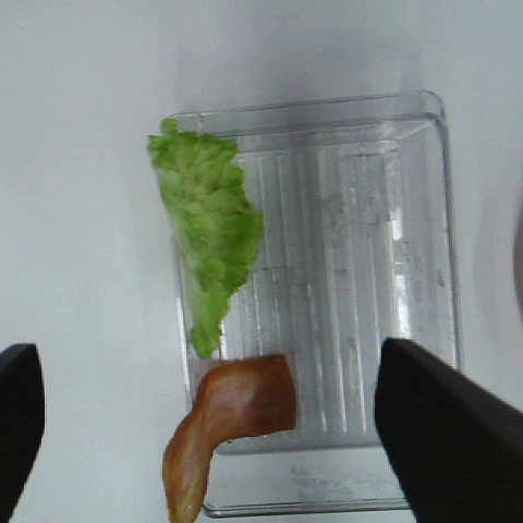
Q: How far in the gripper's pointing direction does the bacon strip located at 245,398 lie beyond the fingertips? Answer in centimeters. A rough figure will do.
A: around 15 cm
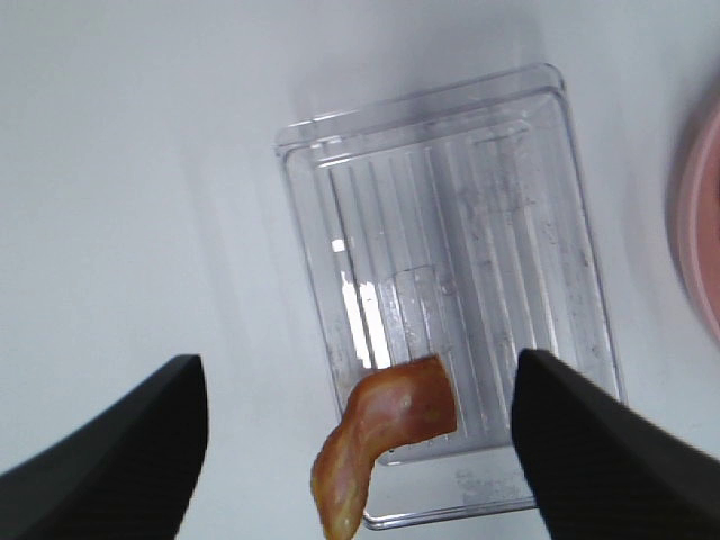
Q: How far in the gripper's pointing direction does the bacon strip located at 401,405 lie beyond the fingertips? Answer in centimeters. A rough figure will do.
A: around 15 cm
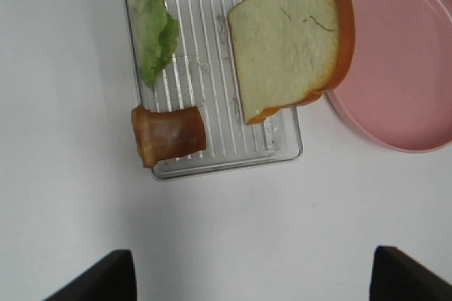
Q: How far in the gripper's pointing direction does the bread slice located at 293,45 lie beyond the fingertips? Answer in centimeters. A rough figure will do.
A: around 22 cm
